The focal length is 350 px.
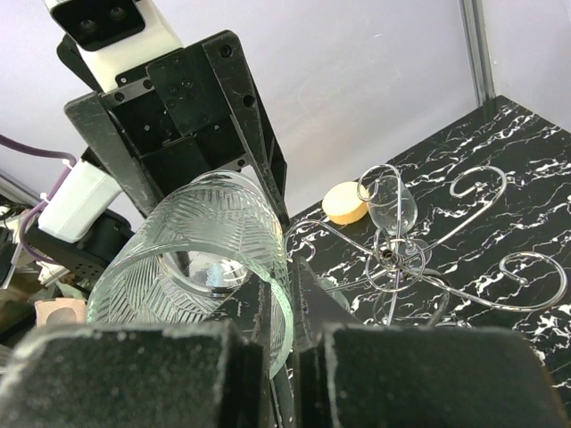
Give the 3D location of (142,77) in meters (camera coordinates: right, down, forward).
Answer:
(-0.087, -0.084, 0.207)

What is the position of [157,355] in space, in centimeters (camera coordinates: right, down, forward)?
(-1.2, 1.3, 3.2)

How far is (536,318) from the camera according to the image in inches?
20.60

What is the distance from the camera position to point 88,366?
3.2cm

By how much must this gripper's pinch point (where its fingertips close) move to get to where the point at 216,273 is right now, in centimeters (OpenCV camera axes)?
(-3.3, 0.7, 1.9)

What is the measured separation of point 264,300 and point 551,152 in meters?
0.791

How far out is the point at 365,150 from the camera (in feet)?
2.984

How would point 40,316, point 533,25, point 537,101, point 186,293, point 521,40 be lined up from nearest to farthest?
point 186,293 → point 533,25 → point 521,40 → point 537,101 → point 40,316

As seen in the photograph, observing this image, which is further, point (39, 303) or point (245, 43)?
point (39, 303)

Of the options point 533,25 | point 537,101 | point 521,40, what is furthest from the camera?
point 537,101

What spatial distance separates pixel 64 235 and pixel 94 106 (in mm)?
343

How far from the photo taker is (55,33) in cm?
60.1

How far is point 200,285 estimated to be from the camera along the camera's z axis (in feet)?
0.531

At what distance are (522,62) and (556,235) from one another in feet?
1.191

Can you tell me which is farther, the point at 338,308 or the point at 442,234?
the point at 442,234

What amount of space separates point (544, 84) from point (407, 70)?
0.268 metres

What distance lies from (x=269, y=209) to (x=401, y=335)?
0.434 ft

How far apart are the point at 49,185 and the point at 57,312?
1801mm

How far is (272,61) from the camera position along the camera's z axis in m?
0.717

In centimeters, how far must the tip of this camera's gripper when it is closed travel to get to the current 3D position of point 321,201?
76.8

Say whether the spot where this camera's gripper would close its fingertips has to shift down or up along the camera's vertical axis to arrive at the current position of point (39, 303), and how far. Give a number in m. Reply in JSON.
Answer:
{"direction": "down", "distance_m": 0.542}

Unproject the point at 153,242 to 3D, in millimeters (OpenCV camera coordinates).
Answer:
(-44, 8, 112)

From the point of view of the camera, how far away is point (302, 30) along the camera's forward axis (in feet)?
2.266

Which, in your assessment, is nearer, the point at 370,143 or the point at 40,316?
the point at 370,143

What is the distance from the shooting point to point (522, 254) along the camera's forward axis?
0.571 m

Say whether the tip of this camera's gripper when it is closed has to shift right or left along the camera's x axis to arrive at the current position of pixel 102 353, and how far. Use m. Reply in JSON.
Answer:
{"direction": "left", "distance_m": 0.016}

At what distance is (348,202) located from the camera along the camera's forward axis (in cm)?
81.0
